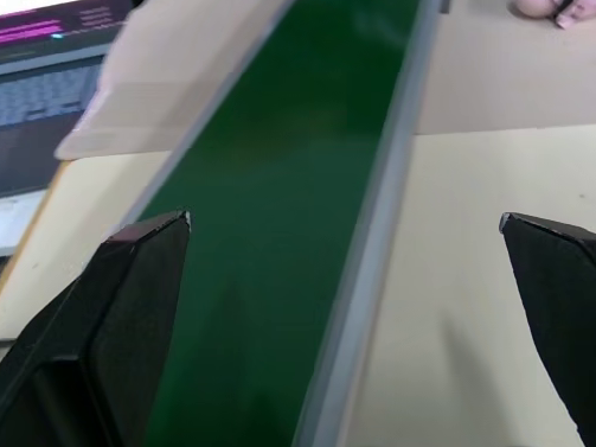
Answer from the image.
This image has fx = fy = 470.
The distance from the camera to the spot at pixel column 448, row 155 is 272 mm.
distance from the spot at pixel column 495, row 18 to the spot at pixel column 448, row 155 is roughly 192 mm
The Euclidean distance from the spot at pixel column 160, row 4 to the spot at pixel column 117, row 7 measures 81 mm.
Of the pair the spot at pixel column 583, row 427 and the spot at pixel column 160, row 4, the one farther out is the spot at pixel column 160, row 4.
